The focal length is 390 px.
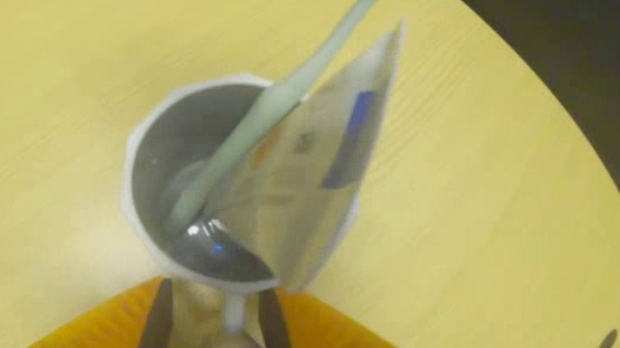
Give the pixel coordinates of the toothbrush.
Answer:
(287,94)

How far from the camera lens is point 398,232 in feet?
0.82

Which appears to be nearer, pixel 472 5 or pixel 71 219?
pixel 71 219

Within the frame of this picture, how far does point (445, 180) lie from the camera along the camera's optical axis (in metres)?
0.27

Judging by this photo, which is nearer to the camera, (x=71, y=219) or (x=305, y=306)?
(x=305, y=306)

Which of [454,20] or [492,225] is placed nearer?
[492,225]

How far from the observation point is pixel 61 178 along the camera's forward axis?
0.19 meters

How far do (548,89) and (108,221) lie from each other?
1.460 ft

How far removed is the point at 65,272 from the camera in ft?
0.58

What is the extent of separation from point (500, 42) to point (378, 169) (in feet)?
0.80

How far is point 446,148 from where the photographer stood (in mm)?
283

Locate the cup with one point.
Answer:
[175,154]

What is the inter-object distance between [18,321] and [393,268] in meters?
0.23

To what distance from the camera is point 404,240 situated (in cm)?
25.0

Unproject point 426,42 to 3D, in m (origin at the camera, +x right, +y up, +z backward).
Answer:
(0.110, 0.126, -0.311)

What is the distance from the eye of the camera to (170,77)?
22.5cm

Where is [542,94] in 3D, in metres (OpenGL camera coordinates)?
(0.264, 0.082, -0.354)

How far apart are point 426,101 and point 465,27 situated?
0.13 m

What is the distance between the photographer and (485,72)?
1.073 ft
